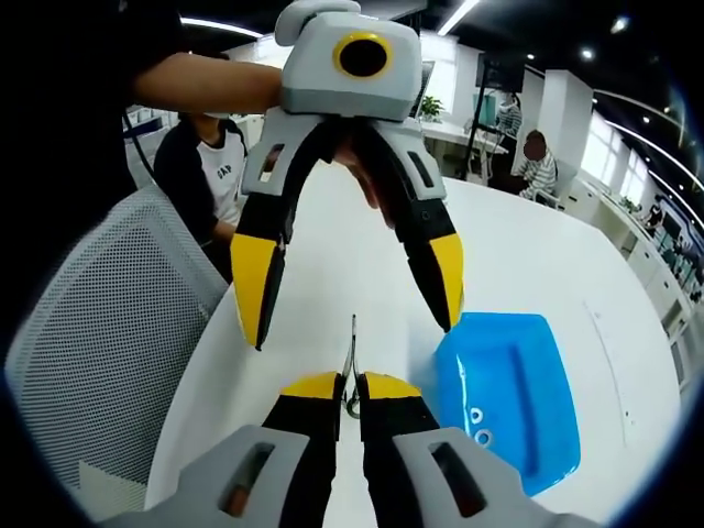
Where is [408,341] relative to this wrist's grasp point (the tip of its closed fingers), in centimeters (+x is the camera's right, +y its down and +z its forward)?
(5.0, 1.1, 9.5)

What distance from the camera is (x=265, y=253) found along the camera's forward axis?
95 millimetres

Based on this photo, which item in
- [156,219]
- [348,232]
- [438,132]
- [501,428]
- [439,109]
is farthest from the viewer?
[439,109]

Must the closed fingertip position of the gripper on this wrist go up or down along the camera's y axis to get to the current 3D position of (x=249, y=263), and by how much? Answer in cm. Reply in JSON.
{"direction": "up", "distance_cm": 6.4}

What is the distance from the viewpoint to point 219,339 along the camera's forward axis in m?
0.203

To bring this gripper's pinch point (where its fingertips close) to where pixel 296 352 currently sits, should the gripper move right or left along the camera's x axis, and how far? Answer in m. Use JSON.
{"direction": "left", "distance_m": 0.058}

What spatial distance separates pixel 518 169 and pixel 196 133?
95.28 inches

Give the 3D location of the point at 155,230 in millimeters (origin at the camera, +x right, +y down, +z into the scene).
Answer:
(-211, -41, 178)

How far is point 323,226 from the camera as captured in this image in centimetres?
36.5

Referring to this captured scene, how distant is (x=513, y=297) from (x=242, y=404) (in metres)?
0.347

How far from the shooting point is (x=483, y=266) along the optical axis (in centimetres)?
31.6

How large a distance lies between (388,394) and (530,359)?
0.200 meters

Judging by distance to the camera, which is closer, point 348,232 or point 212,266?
point 212,266

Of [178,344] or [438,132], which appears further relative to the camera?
[438,132]

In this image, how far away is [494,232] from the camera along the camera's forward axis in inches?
15.62

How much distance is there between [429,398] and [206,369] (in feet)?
0.690

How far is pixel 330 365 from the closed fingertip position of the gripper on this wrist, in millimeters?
81

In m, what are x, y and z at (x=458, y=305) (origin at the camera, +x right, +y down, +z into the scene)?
(0.054, 0.019, 0.111)

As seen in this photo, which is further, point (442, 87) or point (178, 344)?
point (442, 87)

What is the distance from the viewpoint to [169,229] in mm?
192

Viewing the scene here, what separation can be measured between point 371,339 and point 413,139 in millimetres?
179

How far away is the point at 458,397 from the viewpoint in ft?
0.453

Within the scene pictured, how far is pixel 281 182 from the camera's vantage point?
0.338ft

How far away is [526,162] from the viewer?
156.0cm

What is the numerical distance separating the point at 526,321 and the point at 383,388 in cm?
18.5

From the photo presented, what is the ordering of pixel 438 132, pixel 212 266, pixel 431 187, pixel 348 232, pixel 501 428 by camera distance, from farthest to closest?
pixel 438 132, pixel 348 232, pixel 212 266, pixel 501 428, pixel 431 187

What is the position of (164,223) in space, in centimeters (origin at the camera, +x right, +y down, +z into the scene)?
(-20.5, -4.8, 18.6)
